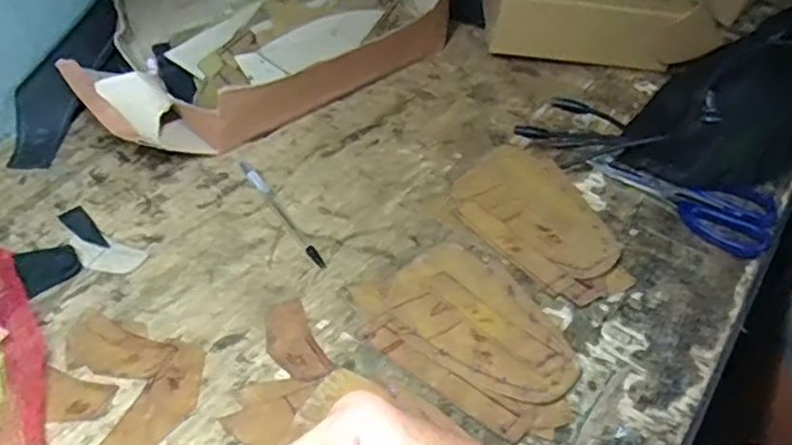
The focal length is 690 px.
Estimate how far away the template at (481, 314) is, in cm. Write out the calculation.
Opposite edges: (405, 265), (574, 384)
True size across the view ≈ 15.7 cm
Size in pixels = sqrt((574 - 405)^2 + (384 - 265)^2) = 207 px
Distance from the camera = focal length * true size / size in pixels = 690 * 15.7 / 207 = 52.3 cm
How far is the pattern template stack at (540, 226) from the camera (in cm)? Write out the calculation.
Opposite edges: (480, 158), (602, 298)
True size across the view ≈ 16.0 cm
Size in pixels = sqrt((602 - 480)^2 + (298 - 158)^2) = 186 px
Distance from the camera = focal length * true size / size in pixels = 690 * 16.0 / 186 = 59.4 cm
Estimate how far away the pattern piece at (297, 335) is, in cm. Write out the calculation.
Opposite edges: (273, 305), (313, 380)
True size across the view ≈ 6.2 cm
Size in pixels = sqrt((313 - 273)^2 + (380 - 305)^2) = 85 px
Distance from the camera = focal length * true size / size in pixels = 690 * 6.2 / 85 = 50.3 cm
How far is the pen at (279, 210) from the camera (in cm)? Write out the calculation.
Opposite edges: (241, 162), (326, 266)
True size across the view ≈ 11.4 cm
Size in pixels = sqrt((326 - 241)^2 + (266 - 162)^2) = 134 px
Distance from the camera = focal length * true size / size in pixels = 690 * 11.4 / 134 = 58.7 cm
